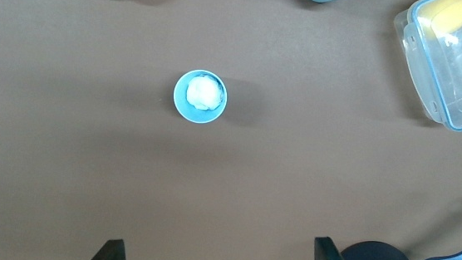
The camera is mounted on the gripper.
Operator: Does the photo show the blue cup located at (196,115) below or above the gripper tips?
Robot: above
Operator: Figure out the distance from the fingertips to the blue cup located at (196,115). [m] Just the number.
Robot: 0.362
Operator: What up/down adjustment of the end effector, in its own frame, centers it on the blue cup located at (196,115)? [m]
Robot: up: 0.034
